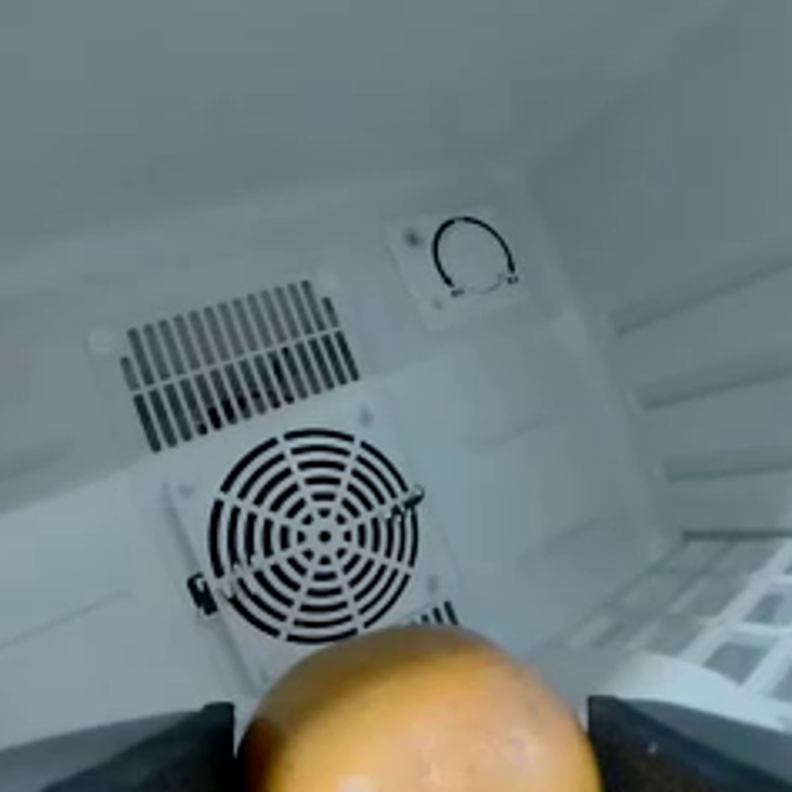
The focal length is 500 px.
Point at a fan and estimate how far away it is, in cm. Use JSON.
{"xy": [312, 533], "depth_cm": 18.3}
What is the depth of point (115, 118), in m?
0.12
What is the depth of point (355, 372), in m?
0.21
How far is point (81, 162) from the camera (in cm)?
12.7
